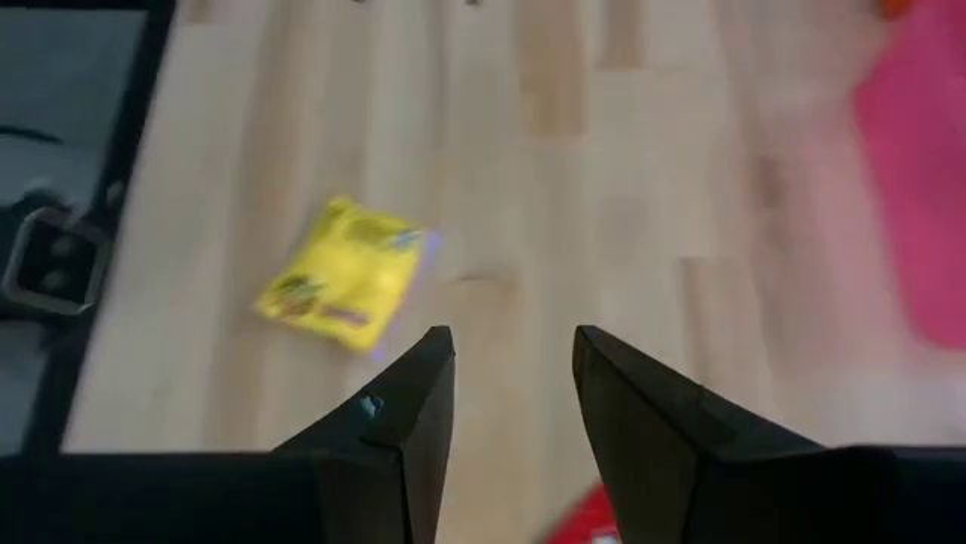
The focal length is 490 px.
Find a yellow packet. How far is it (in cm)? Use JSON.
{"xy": [337, 293], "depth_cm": 25.1}
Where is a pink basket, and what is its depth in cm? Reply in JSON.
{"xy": [910, 97], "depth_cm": 24.8}
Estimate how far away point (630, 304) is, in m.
0.262
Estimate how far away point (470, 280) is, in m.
0.268
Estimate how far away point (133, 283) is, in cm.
27.0
